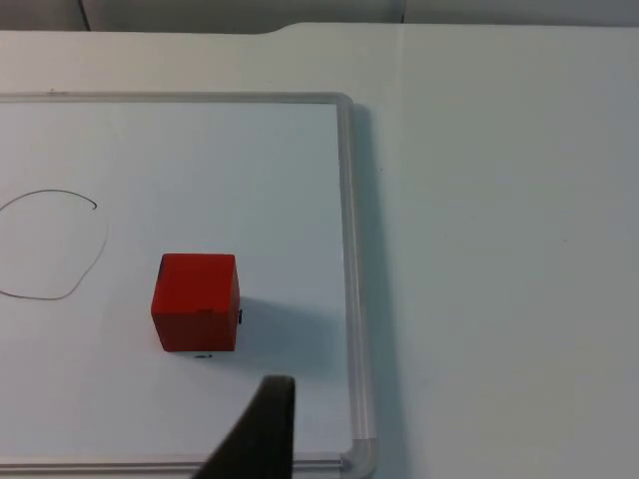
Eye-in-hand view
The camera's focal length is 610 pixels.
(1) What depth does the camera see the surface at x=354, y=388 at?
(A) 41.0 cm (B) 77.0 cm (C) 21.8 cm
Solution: (A) 41.0 cm
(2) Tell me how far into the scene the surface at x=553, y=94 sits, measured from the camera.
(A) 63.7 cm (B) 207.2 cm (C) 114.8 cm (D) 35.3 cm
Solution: (A) 63.7 cm
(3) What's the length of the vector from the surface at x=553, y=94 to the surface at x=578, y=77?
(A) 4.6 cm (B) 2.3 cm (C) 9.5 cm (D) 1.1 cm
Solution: (A) 4.6 cm
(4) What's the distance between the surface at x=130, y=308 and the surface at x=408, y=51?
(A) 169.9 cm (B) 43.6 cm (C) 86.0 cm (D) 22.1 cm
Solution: (B) 43.6 cm
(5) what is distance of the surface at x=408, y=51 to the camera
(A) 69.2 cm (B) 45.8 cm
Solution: (A) 69.2 cm
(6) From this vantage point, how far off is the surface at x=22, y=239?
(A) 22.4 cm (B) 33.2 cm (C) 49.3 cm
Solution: (C) 49.3 cm
